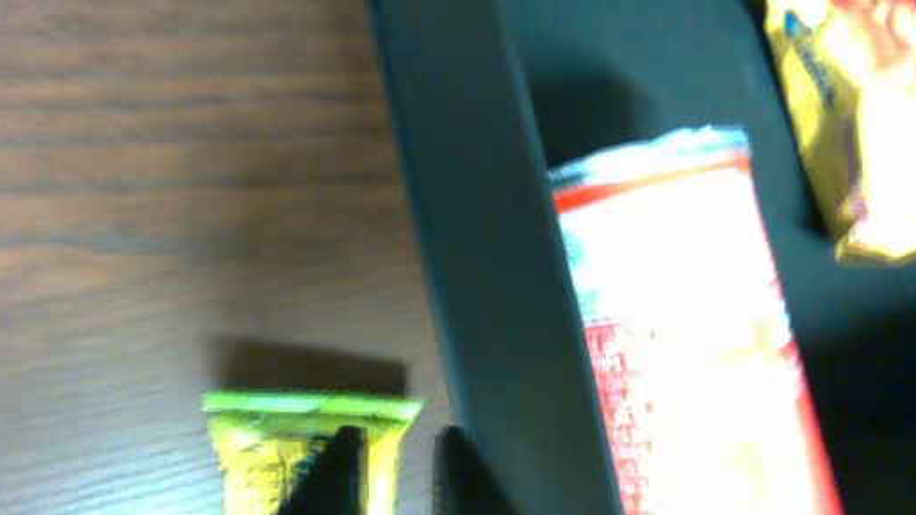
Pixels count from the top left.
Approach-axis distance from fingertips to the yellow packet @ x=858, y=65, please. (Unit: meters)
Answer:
0.120 m
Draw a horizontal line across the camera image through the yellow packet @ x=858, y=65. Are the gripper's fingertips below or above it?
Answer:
Below
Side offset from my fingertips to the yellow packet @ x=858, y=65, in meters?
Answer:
Right by 0.147 m
